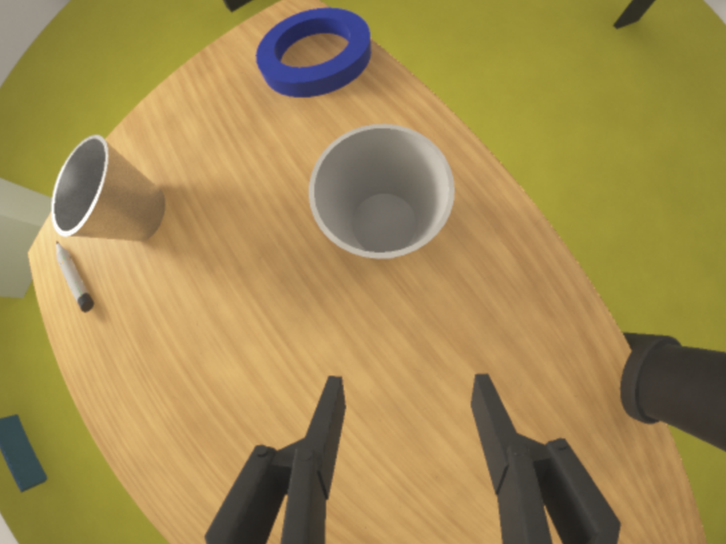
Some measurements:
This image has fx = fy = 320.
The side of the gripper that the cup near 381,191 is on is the left.
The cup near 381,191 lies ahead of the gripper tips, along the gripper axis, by 14 cm.
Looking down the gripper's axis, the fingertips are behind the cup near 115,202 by 7 cm.
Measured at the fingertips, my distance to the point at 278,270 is 16 cm.
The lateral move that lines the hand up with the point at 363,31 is 4 cm to the left.
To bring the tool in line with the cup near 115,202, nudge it left.
